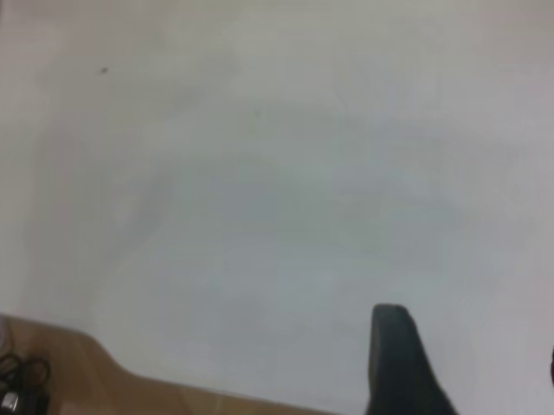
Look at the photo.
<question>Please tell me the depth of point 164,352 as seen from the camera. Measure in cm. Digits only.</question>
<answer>41.4</answer>
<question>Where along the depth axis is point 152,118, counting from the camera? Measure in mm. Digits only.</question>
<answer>506</answer>
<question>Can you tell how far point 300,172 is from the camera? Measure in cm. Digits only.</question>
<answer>48.1</answer>
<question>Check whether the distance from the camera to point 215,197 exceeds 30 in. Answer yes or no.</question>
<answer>No</answer>
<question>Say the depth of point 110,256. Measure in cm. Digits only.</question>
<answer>44.8</answer>
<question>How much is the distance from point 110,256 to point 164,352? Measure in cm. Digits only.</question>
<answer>9.6</answer>
